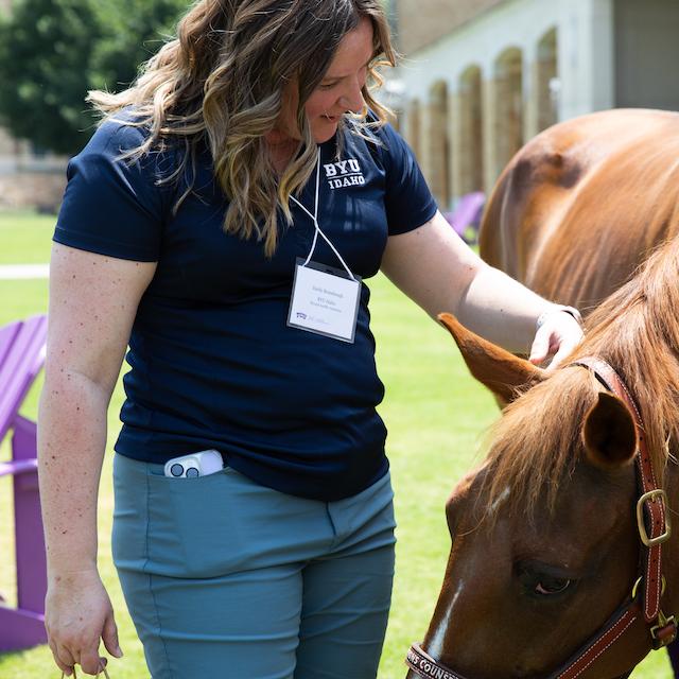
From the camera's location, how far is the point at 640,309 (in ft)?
6.30

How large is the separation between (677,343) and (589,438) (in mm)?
286

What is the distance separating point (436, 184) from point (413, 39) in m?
5.81

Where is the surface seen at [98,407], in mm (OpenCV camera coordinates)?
(-461, 131, 1988)

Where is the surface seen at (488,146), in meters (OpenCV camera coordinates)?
(4.22, -5.45, 29.42)

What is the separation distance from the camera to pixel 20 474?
416cm

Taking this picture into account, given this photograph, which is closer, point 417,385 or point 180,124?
point 180,124

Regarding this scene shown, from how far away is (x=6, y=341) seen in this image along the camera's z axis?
14.6ft

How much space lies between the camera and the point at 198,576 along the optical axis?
205cm

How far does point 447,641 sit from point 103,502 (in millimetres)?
4417

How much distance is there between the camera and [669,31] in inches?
789

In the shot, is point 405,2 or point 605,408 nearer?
point 605,408

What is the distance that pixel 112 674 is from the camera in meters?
3.98

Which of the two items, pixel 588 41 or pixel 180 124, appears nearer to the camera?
pixel 180 124

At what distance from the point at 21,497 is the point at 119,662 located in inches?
30.2

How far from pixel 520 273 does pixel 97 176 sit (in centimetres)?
320

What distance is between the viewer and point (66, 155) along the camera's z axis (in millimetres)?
50969

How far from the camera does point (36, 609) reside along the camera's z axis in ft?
14.1

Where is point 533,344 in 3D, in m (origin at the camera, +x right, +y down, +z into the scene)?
(0.44, 0.01, 2.36)

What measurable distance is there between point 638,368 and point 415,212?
84 cm

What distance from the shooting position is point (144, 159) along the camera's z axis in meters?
2.01

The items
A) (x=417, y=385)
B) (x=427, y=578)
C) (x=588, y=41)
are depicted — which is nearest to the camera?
(x=427, y=578)

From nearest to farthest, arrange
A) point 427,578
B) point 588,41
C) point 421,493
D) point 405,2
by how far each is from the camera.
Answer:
point 427,578, point 421,493, point 588,41, point 405,2
